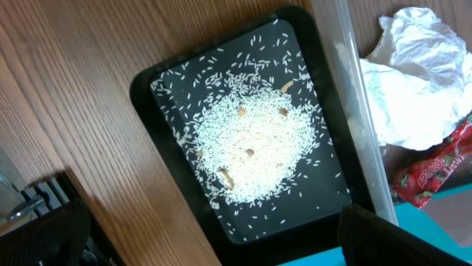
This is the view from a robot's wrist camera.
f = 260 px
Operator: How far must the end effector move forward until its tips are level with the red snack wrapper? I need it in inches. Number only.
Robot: 5.8
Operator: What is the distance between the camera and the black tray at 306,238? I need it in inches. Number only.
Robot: 12.9
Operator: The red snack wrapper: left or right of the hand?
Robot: right
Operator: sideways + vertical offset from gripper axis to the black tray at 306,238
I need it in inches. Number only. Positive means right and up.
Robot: 4.6, -8.1
